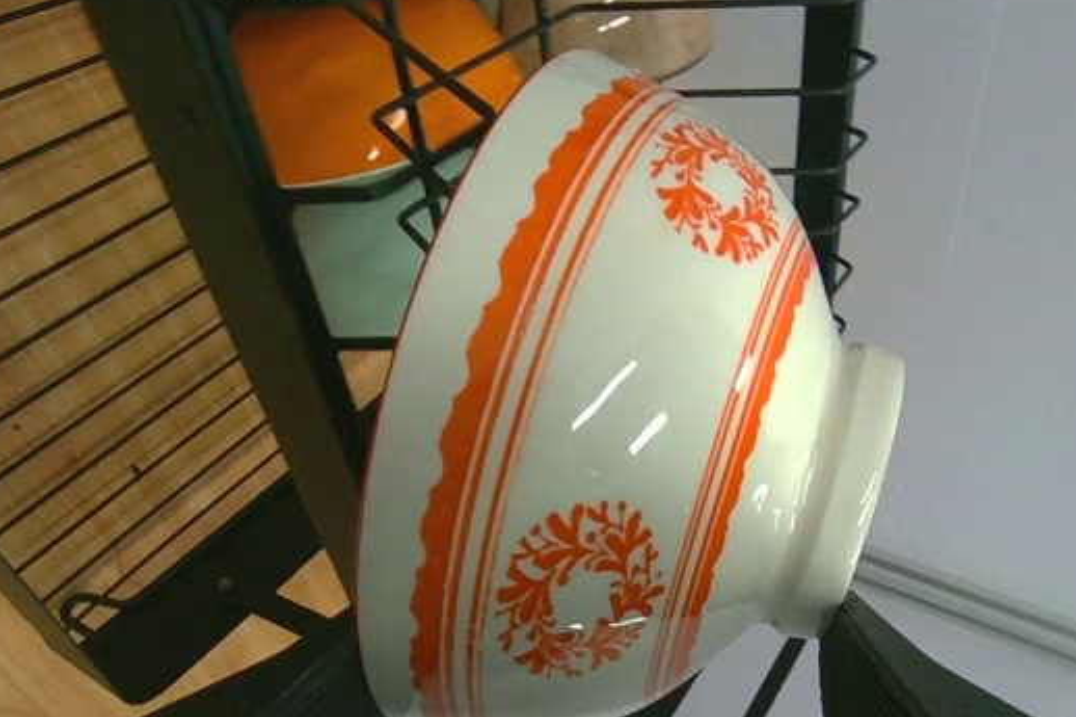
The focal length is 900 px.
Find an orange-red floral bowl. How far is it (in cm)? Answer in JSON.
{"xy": [630, 452], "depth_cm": 10.4}
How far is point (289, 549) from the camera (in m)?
0.389
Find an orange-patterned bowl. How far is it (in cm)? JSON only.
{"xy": [312, 59], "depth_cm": 29.0}
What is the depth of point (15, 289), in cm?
31.2
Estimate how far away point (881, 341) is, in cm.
68.6
